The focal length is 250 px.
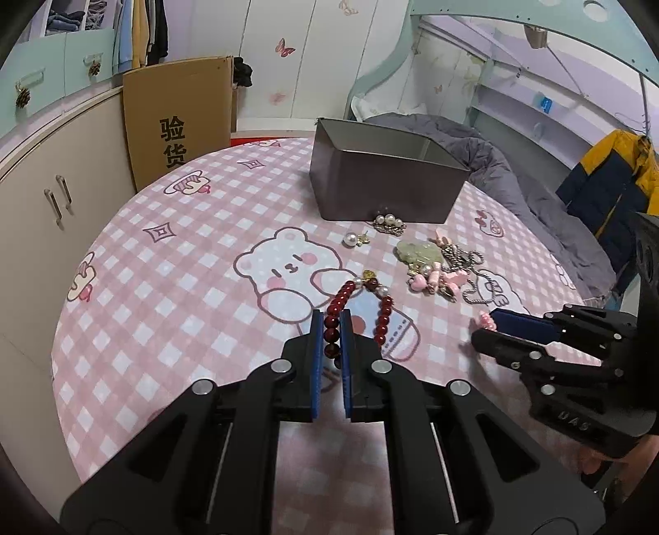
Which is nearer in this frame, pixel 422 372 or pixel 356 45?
pixel 422 372

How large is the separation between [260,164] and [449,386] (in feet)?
0.951

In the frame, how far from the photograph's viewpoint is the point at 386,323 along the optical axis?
15.1cm

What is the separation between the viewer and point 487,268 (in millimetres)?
221

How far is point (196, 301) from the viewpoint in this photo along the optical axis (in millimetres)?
143

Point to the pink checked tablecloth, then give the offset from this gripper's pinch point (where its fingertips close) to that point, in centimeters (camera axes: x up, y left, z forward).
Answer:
(165, 313), offset (-0.2, 10.3, 0.0)

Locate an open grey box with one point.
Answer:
[383,181]

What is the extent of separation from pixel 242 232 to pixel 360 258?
9.6cm

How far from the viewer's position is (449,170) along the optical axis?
214 millimetres

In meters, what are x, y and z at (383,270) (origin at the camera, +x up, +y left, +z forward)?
(-0.012, -0.040, 0.194)

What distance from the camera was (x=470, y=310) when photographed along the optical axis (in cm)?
17.8

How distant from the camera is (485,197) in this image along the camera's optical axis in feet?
1.169

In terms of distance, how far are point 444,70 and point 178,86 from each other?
186.3 centimetres

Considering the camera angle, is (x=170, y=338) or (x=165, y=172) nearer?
(x=170, y=338)

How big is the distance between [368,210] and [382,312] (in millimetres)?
109

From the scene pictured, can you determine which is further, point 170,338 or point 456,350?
point 456,350

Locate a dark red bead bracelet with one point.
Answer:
[385, 311]

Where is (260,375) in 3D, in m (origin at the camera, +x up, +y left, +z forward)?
(-0.036, 0.021, 0.067)

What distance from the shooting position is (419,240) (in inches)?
9.14

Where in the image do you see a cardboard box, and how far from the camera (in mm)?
[177, 119], 742 mm

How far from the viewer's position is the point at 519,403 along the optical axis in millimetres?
120
